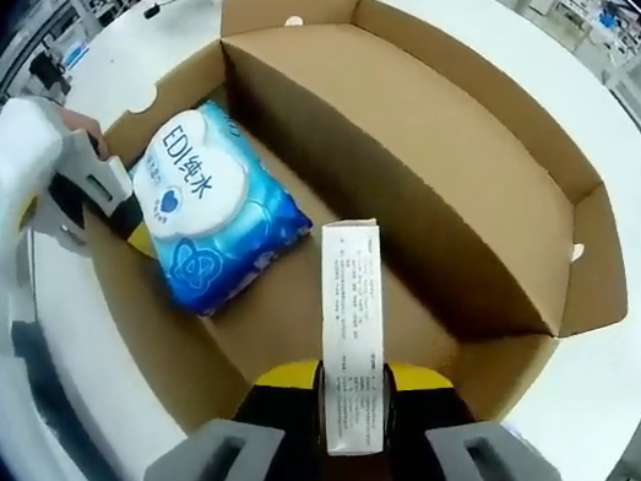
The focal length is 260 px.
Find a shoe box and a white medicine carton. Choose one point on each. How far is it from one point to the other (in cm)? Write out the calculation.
Shoe box: pixel (424, 183), depth ≈ 10.2 cm
White medicine carton: pixel (351, 317), depth ≈ 11.6 cm
Offset in the image plane ≈ 6.6 cm
Depth offset = 11.6 - 10.2 = 1.4 cm
Distance = √(offset in the image plane² + depth offset²) = √(6.6² + 1.4²) = 6.7 cm
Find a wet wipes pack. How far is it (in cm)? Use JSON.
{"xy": [210, 206], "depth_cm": 13.0}
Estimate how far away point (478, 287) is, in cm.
11.9
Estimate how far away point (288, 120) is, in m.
0.156
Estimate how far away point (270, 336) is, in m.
0.171
